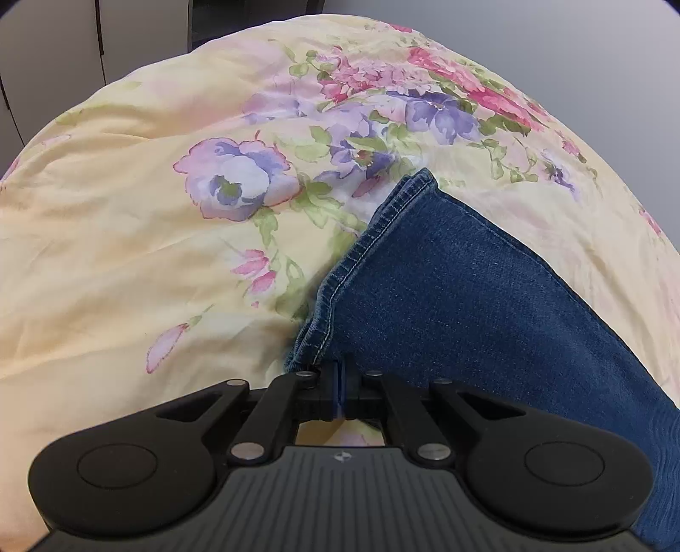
depth to pixel (456,197): 24.8 centimetres
farther one between pixel (418,153) and pixel (124,324): pixel (418,153)
pixel (327,155) range from camera: 22.4 centimetres
